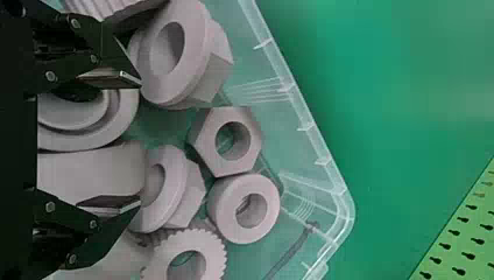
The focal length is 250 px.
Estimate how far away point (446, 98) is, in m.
0.64
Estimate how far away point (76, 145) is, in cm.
20.4
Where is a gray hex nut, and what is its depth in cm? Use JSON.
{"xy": [233, 161], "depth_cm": 32.2}
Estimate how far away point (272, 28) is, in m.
0.40
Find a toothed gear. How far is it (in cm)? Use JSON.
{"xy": [196, 240], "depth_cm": 30.8}
